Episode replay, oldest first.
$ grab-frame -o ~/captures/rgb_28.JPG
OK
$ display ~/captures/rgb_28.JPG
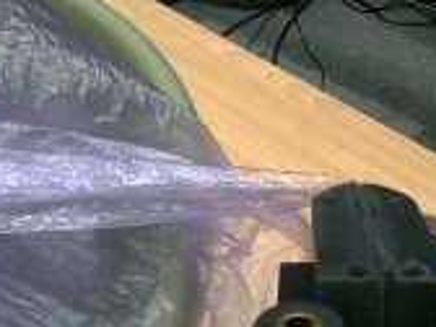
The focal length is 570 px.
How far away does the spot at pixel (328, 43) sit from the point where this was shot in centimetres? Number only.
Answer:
166.3
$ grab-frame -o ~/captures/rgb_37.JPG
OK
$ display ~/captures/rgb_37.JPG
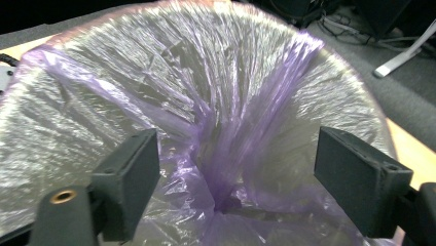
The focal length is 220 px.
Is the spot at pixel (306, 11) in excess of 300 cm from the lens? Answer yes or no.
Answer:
No
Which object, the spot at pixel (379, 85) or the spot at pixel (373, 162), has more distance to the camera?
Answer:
spot at pixel (379, 85)
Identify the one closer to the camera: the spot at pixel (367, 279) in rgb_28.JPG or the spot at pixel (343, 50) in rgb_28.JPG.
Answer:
spot at pixel (367, 279) in rgb_28.JPG
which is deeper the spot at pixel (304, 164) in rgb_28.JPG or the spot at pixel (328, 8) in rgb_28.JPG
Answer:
spot at pixel (328, 8) in rgb_28.JPG
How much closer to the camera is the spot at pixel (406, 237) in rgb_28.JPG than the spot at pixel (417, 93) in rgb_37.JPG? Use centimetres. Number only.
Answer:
127.5
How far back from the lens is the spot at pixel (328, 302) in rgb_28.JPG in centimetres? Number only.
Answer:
7.8
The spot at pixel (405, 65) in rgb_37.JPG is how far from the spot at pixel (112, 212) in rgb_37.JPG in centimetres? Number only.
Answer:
199.6
